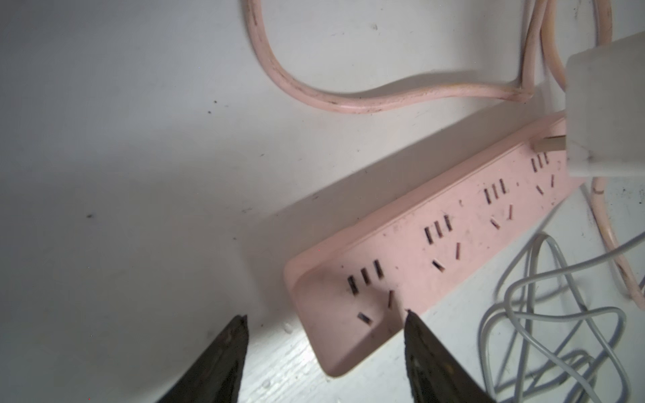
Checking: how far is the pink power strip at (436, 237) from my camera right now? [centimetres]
10.5 cm
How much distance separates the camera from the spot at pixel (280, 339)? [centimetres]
10.8 cm
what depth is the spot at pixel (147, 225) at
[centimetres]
9.1 cm
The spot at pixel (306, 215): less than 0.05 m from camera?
no
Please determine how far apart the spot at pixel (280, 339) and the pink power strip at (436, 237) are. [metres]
0.086 m
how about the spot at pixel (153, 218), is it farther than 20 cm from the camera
no
